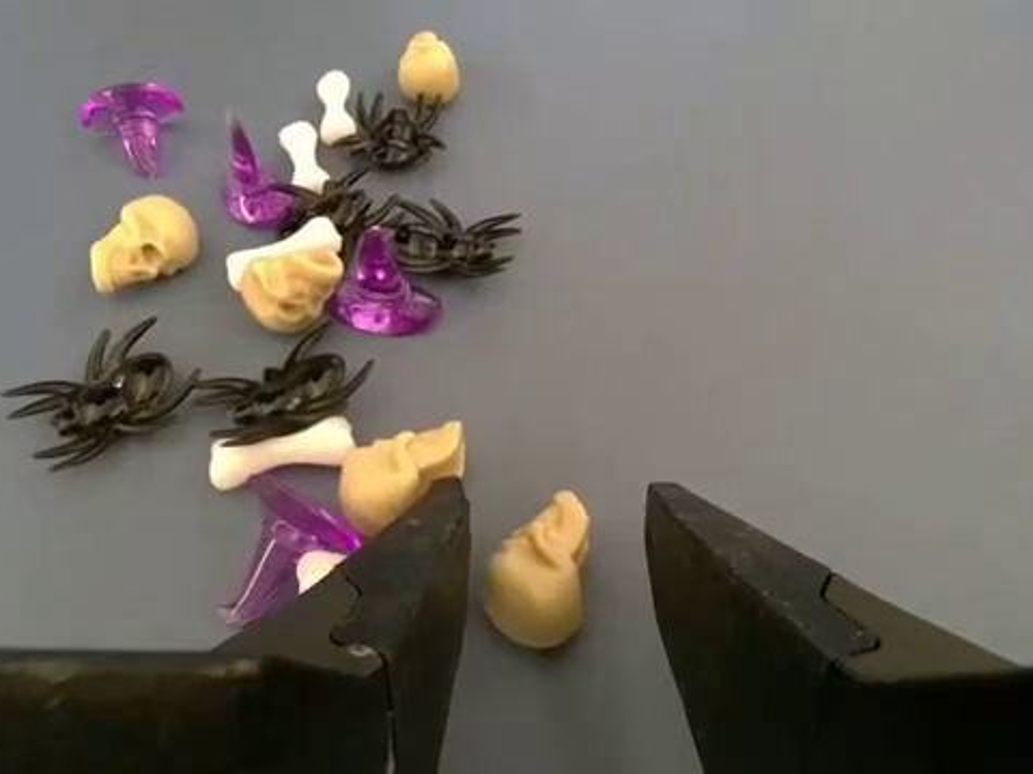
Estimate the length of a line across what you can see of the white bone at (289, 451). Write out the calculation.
Physical size ≈ 2.4 cm
Endpoints: (210, 468), (351, 438)
Apparent size = √((351 − 210)² + (468 − 438)²) = 144 px
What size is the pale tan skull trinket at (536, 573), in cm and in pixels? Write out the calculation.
Physical size ≈ 2.1 cm
Endpoints: (530, 645), (542, 510)
Apparent size = √((542 − 530)² + (645 − 510)²) = 136 px
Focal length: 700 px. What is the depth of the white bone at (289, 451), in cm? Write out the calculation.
Depth = focal length × physical size / apparent size = 700 × 2.4 / 144 = 11.7 cm
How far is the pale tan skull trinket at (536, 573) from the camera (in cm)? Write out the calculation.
Depth = focal length × physical size / apparent size = 700 × 2.1 / 136 = 10.8 cm
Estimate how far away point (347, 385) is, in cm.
12.6
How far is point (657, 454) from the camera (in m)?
0.126
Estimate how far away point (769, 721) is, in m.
0.067
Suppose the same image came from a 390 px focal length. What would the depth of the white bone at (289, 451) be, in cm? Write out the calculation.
Depth = focal length × physical size / apparent size = 390 × 2.4 / 144 = 6.5 cm
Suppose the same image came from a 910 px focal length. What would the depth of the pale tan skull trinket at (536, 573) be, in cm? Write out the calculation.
Depth = focal length × physical size / apparent size = 910 × 2.1 / 136 = 14.1 cm
